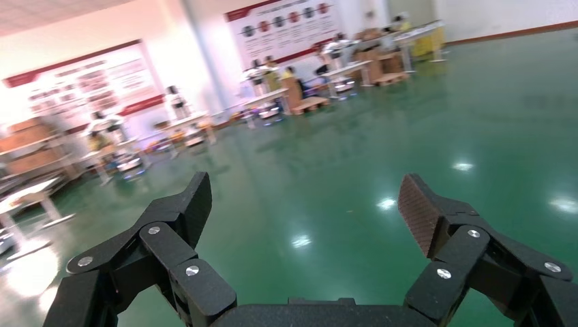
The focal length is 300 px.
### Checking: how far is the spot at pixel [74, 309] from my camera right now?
about 7.5 cm

